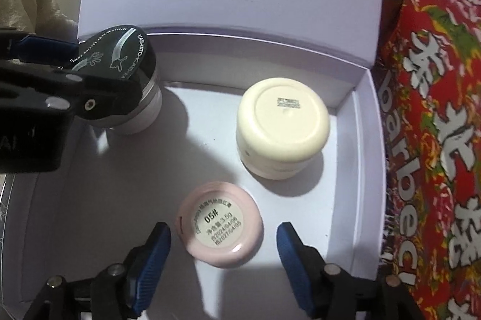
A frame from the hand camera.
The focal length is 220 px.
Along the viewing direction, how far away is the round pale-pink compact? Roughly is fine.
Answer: 12 cm
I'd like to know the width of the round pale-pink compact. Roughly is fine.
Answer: 5 cm
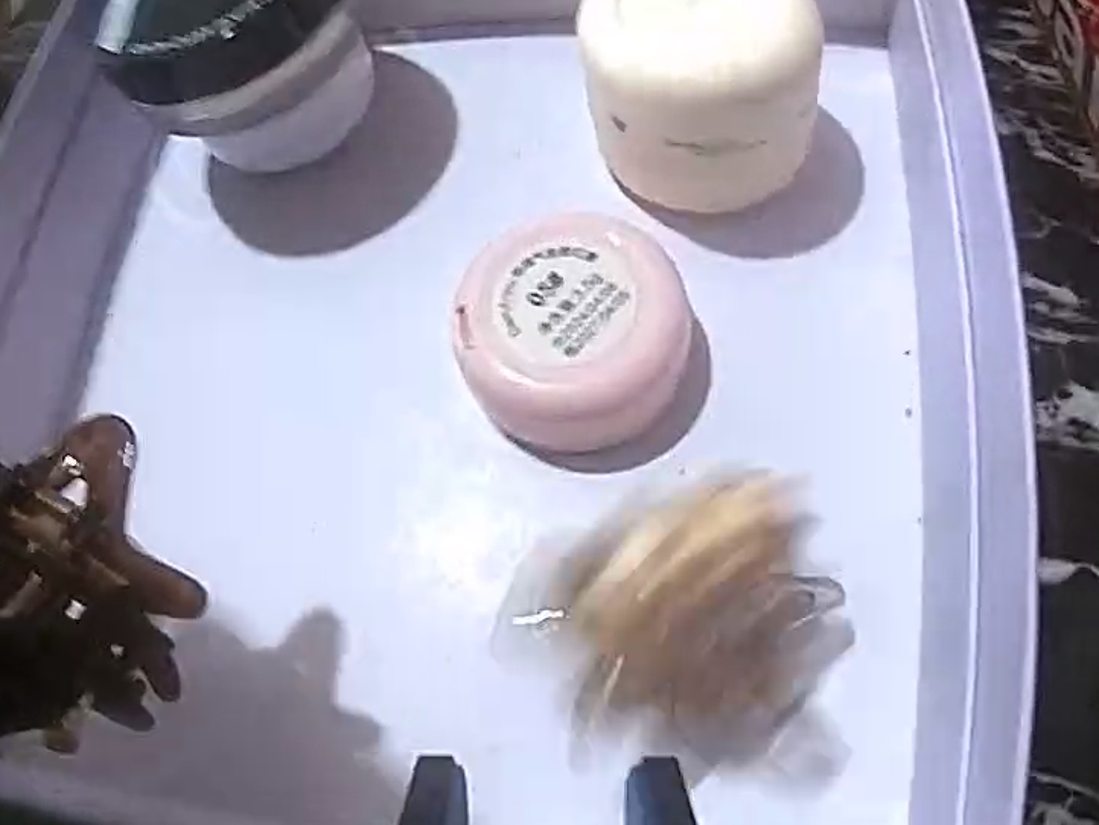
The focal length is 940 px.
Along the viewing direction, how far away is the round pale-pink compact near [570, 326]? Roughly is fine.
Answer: 18 cm
